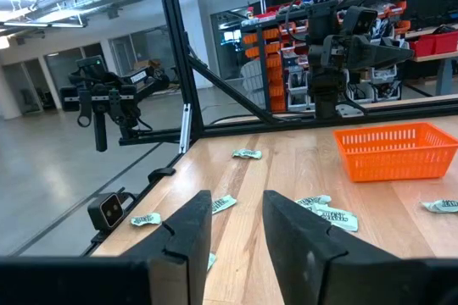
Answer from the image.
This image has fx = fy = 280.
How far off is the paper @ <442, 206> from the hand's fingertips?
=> 35.9 cm
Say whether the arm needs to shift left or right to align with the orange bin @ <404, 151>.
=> right
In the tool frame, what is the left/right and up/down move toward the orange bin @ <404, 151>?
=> right: 26.6 cm, down: 7.7 cm
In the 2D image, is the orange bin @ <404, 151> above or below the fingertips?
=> above
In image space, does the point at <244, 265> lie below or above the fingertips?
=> below
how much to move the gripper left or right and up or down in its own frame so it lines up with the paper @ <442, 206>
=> right: 27.5 cm, down: 12.2 cm
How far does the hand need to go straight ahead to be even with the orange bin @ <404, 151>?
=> 26.9 cm
